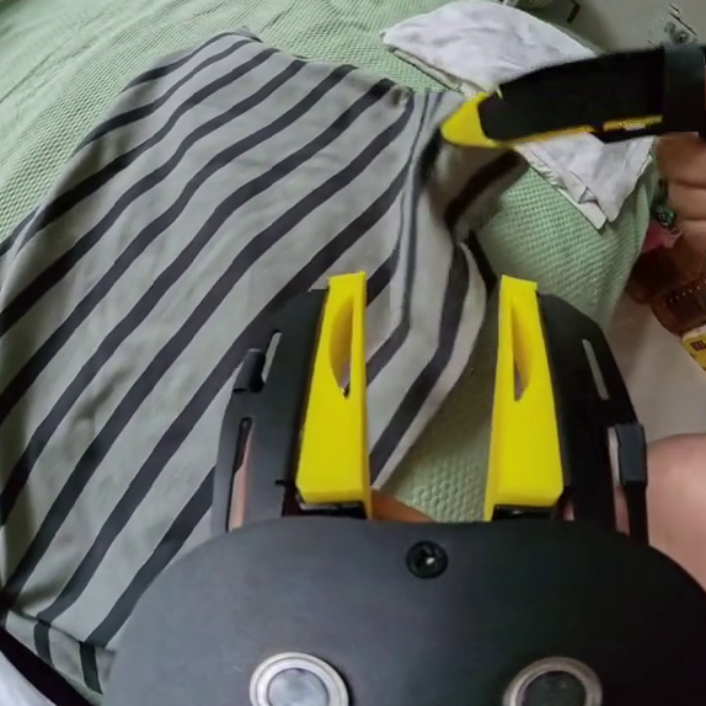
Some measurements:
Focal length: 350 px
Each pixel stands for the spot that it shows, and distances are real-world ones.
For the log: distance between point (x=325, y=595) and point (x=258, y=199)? 24.3 cm.
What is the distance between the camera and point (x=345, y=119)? 25.1 cm.
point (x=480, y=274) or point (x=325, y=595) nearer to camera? Point (x=325, y=595).
